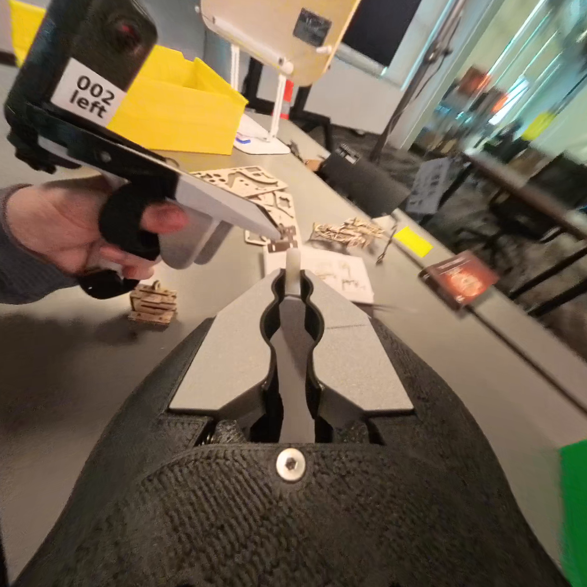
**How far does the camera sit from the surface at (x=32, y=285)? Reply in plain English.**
It's roughly 7 inches from the lens.

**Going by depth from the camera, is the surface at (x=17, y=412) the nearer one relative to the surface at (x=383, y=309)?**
Yes

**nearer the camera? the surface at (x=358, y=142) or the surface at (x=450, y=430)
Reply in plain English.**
Going with the surface at (x=450, y=430).

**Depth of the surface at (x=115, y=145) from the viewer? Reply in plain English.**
Close to 5 inches.

